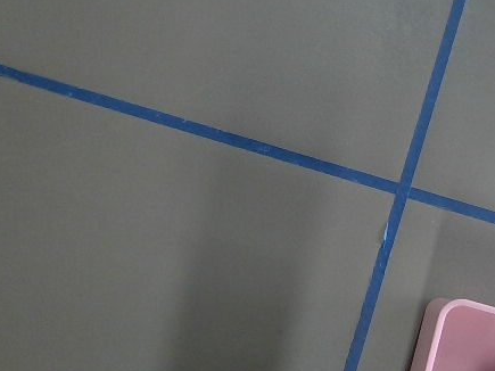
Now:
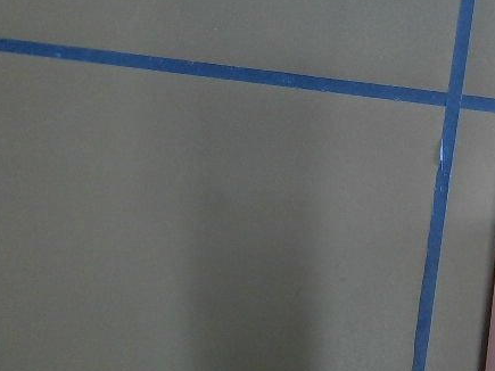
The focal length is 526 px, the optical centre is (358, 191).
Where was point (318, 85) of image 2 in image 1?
[289, 158]
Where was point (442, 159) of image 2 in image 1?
[385, 240]
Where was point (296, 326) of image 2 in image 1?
[231, 367]
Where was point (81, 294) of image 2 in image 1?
[43, 307]
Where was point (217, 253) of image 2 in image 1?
[174, 289]
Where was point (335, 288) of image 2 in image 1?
[272, 338]
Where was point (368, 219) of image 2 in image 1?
[312, 281]
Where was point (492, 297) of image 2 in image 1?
[410, 369]
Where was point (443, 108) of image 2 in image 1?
[393, 195]
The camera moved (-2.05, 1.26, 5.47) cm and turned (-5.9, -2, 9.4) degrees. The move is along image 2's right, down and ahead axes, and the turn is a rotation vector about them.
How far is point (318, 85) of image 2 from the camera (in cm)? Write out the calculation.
Same point in image 1: (289, 158)
Lens distortion: small
Corrected for the turn = (289, 158) rotated by (5.9, 2, -9.4) degrees = (298, 114)
Shift in y = 114 − 85 = 29 px
Pixels from centre = 114 − 191 = -77 px
Depth = (focal length × move down − pixels from centre × move ahead) / shift = (526 × 1.26 − (-77) × 5.47) / 29 = (662.76 − (-421.19)) / 29 = 1083.95 / 29 = 37.4 cm
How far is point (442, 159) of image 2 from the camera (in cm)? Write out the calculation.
Same point in image 1: (385, 240)
Lens distortion: small
Corrected for the turn = (385, 240) rotated by (5.9, 2, -9.4) degrees = (406, 179)
Shift in x = 406 − 442 = -36 px
Pixels from centre = 406 − 358 = 48 px
Depth = (focal length × move right − pixels from centre × move ahead) / shift = (526 × (-2.05) − 48 × 5.47) / (-36) = (-1078.3 − 262.56) / (-36) = -1340.86 / (-36) = 37.2 cm
